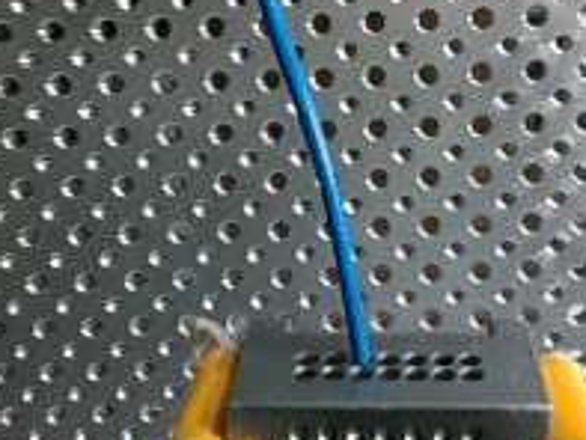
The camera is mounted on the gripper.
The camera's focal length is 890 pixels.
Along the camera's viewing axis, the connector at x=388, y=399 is 0.113 metres out.
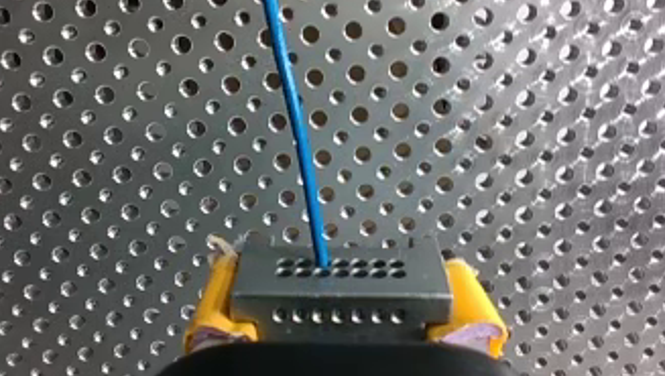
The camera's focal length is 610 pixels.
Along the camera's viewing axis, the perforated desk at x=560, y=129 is 0.289 metres out.
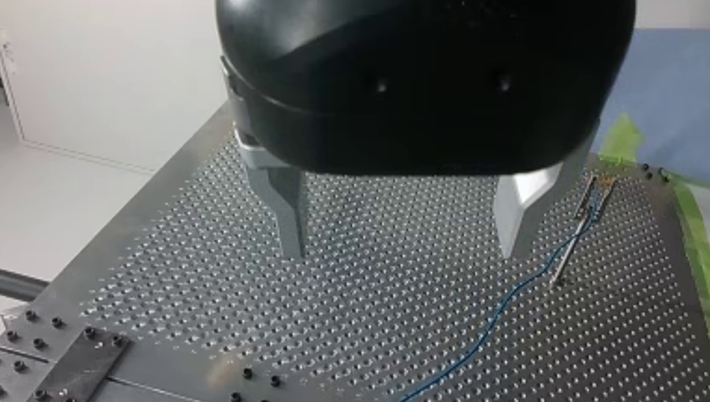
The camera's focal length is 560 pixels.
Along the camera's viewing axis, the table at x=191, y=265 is 0.705 metres out.
